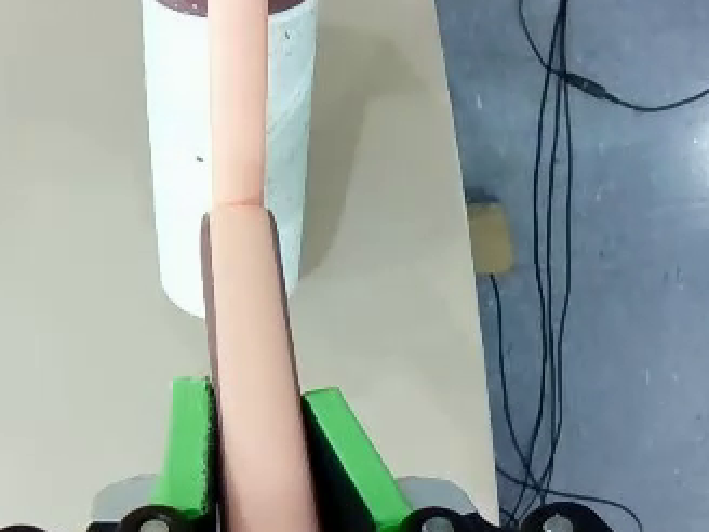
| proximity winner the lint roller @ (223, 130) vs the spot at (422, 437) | lint roller @ (223, 130) |
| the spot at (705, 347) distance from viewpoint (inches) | 44.9 |
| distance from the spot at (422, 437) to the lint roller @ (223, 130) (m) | 0.166 |
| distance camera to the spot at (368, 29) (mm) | 245 |
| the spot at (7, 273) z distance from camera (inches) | 11.8 |
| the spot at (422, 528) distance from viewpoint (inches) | 4.3 |
